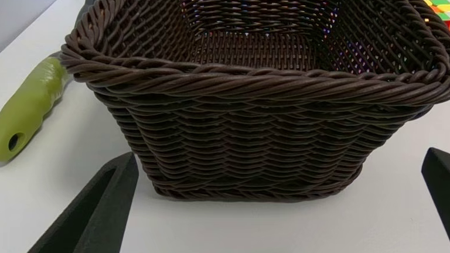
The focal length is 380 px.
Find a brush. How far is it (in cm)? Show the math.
Pixel: (25, 112)
Edge pixels: (13, 94), (43, 118)
Size in the image = √((43 - 13)² + (118 - 94)²) = 38 px
Physical size ≈ 3.0 cm
Distance from the camera = focal length × physical size / size in the image = 380 × 3.0 / 38 = 30.0 cm
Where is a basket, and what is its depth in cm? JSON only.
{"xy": [262, 82], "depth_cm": 15.9}
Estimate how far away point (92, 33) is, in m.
0.190
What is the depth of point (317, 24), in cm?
40.0
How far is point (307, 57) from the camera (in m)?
0.387
